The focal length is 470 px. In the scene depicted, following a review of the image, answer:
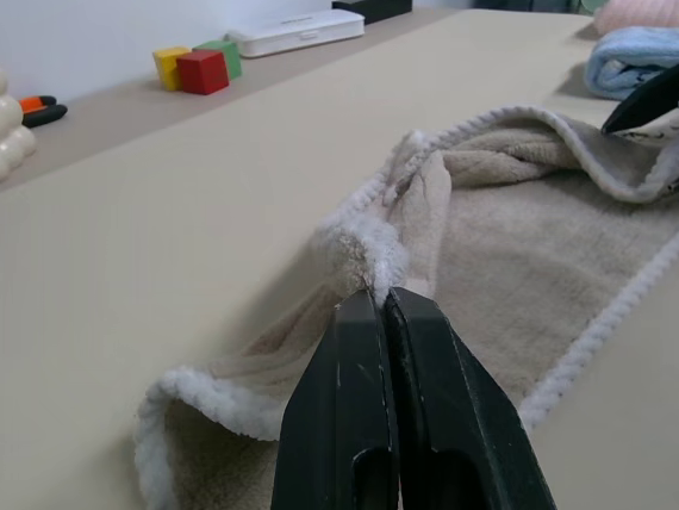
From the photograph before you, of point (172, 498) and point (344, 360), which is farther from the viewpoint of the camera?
point (172, 498)

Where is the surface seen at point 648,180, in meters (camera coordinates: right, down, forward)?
(0.177, -0.043, 0.267)

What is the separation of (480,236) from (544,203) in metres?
0.058

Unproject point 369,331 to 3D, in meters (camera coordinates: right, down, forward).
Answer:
(0.005, 0.013, 0.076)

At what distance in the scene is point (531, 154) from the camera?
293mm

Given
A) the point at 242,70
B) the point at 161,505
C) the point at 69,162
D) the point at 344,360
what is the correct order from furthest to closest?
1. the point at 242,70
2. the point at 69,162
3. the point at 161,505
4. the point at 344,360

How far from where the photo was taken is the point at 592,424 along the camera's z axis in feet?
0.534

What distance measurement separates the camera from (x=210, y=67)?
52.0 cm

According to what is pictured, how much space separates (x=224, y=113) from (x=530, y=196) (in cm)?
31.5

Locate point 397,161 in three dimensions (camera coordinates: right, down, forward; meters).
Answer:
(0.034, -0.055, 0.277)

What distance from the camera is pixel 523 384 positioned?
0.577 feet

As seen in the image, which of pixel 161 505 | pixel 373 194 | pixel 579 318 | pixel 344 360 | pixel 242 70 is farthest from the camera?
pixel 242 70

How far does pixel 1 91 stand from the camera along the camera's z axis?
1.298ft

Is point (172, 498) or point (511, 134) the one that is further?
point (511, 134)

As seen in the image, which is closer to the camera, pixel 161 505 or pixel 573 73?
pixel 161 505

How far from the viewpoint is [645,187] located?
26.3cm

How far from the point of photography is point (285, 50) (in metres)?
0.661

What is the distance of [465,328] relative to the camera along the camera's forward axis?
0.198 meters

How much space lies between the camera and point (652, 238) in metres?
0.245

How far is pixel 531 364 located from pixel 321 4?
79.6 cm

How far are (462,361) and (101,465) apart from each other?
14.8 cm

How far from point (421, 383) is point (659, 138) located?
13.03 inches
